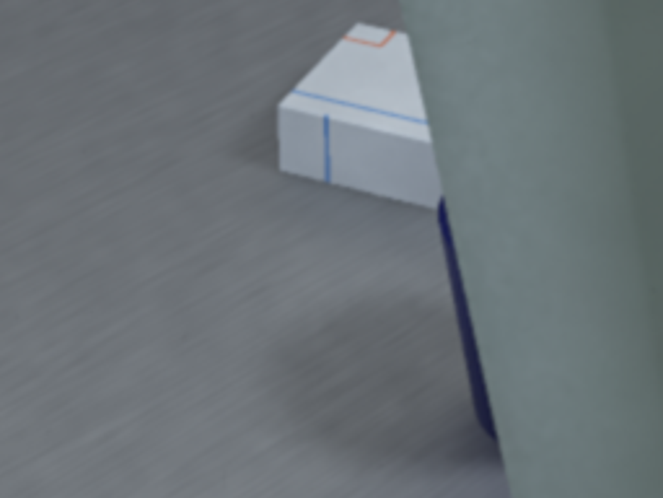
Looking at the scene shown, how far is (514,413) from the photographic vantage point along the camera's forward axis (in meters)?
0.40

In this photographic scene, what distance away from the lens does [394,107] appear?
0.86 meters

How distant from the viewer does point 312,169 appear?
2.852 feet

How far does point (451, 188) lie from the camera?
0.37 metres

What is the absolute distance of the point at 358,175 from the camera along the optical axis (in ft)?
2.82

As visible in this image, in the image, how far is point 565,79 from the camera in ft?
1.10

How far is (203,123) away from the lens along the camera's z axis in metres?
0.91
